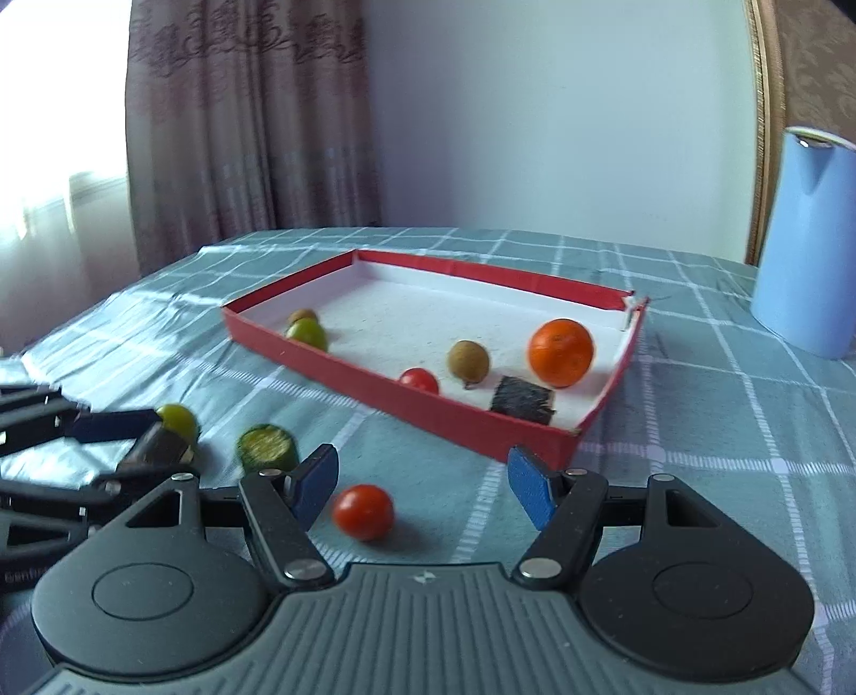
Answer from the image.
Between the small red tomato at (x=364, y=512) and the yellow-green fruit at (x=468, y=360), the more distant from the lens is the yellow-green fruit.
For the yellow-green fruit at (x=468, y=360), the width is 3 centimetres.
